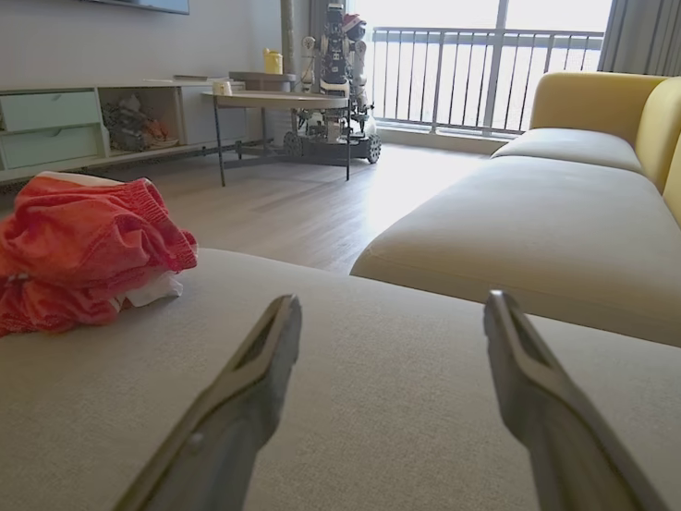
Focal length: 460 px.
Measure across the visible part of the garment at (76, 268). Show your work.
Real size ~ 15.2 cm
Edge pixels: (66, 174), (83, 326)
Size in the image = sqrt((83 - 66)**2 + (326 - 174)**2) = 153 px
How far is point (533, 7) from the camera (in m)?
3.629
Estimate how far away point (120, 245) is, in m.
0.388
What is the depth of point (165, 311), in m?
0.454
